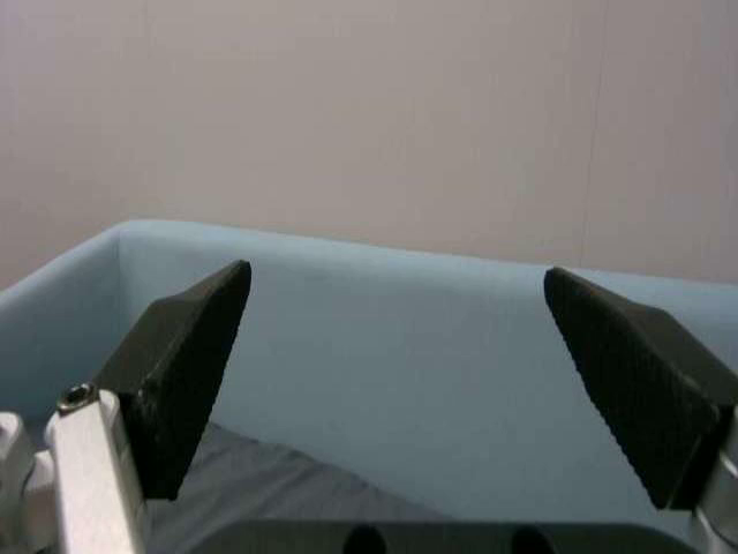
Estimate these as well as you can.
**Question:** Of the surface at (575,103) and the surface at (236,380), which lies nearer to the camera?
**Answer:** surface at (575,103)

**Question:** How far away does the surface at (507,494) sit from the point where this was shot? Give it in centimetres.
**Answer:** 70.5

**Question:** Along the viewing direction, how far away is the surface at (108,328)? Give it in centimetres.
**Answer:** 98.5

**Question:** Give an estimate of the distance between the surface at (136,24) and the surface at (626,474). Give it in centimetres.
**Answer:** 137.0

**Question:** So is the surface at (241,44) further from the camera than 200 centimeters, would you say? True or false?
**Answer:** False.

**Question:** The surface at (575,103) is how far from the surface at (241,44)? Give it in centimetres.
**Answer:** 75.5

**Question:** Please determine how far apart the surface at (236,380) and the surface at (507,494) are. Give it in centimetres.
**Answer:** 63.4

**Question:** distance camera the surface at (626,474)
Give it in centimetres.
**Answer:** 62.2

